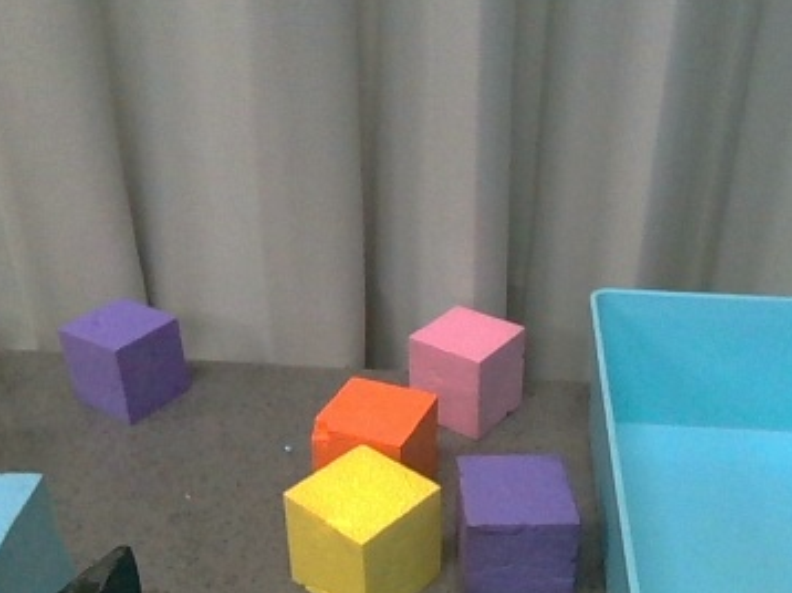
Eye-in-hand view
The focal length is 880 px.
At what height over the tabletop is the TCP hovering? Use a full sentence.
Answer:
The tool tip's height over the tabletop is 27.7 cm.
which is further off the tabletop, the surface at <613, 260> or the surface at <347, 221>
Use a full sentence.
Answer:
The one that's higher is the surface at <347, 221>.
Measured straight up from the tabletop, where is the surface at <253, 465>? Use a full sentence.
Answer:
Relative to the tabletop, the height of the surface at <253, 465> is 0.0 cm.
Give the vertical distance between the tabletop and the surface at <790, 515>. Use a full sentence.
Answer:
Measured up from the tabletop, the surface at <790, 515> is at 0.0 cm.
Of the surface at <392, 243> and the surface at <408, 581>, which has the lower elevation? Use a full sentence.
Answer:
Of the surface at <392, 243> and the surface at <408, 581>, the surface at <408, 581> is lower.
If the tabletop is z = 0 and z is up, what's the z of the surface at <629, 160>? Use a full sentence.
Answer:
The surface at <629, 160> is 16.1 cm above the tabletop.
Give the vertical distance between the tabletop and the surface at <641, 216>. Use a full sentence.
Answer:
The surface at <641, 216> is 12.4 cm above the tabletop.
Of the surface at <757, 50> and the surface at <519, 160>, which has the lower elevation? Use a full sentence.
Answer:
Of the surface at <757, 50> and the surface at <519, 160>, the surface at <519, 160> is lower.
